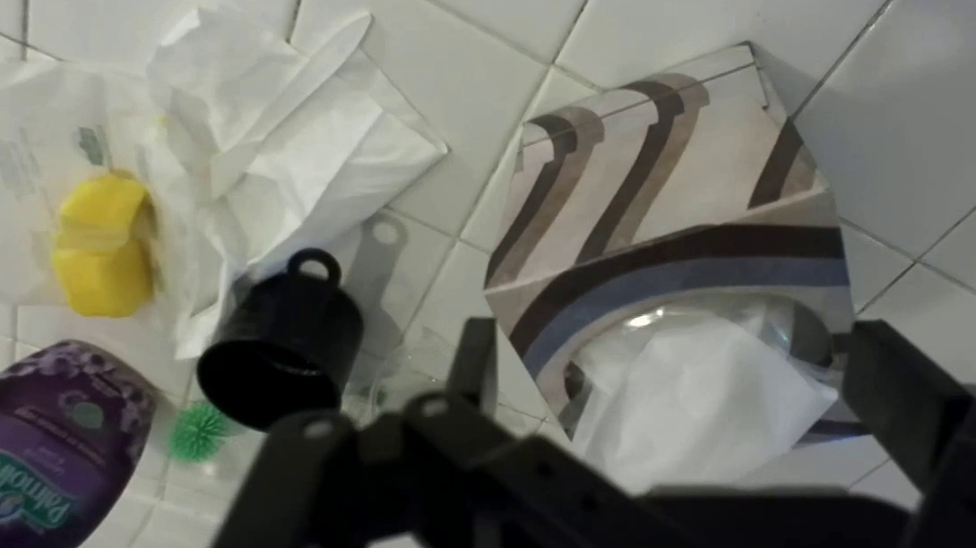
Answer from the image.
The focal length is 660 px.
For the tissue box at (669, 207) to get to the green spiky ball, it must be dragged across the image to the left.
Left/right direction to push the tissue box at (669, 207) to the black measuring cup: left.
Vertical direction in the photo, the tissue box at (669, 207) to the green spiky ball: down.
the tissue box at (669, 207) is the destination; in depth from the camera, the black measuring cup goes closer
